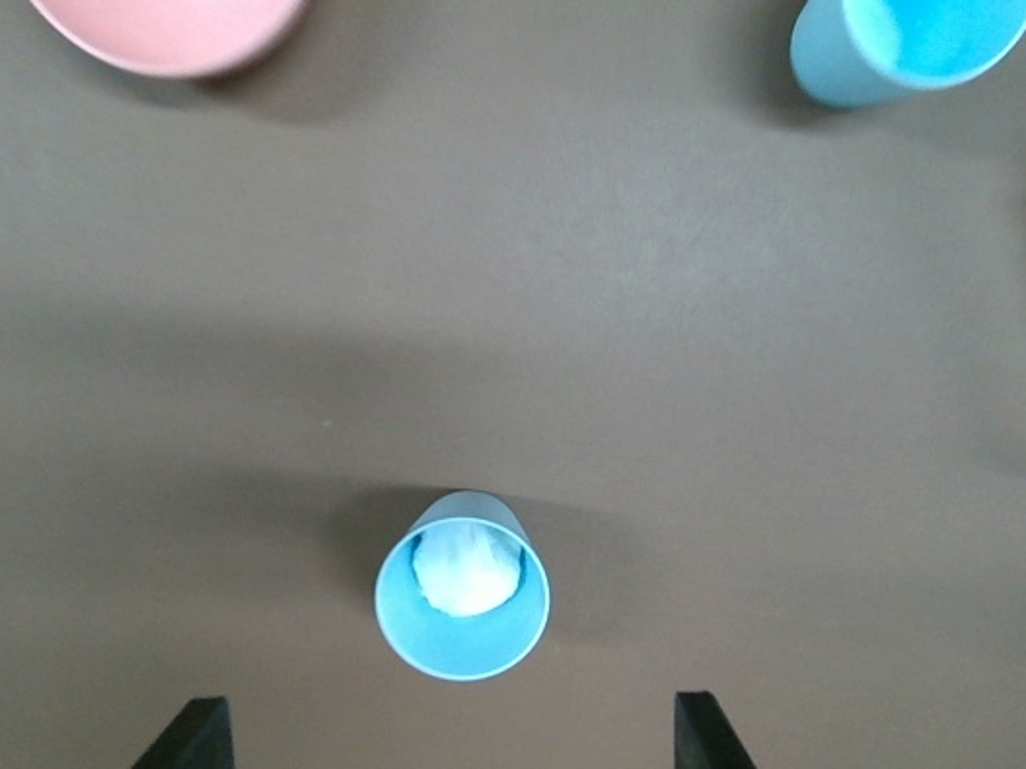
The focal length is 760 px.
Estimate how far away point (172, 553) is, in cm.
40.9
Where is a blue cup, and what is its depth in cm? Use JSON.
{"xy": [886, 28], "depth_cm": 35.4}
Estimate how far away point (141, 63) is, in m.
0.325
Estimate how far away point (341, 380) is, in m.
0.391
